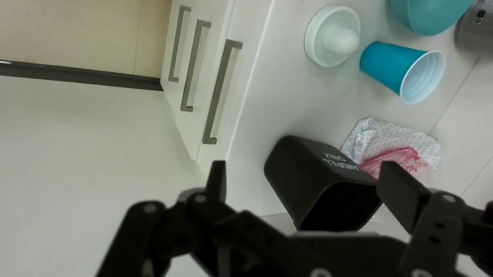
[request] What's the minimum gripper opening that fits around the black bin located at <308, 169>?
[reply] 226 millimeters
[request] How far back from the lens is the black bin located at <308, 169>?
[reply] 482 millimeters
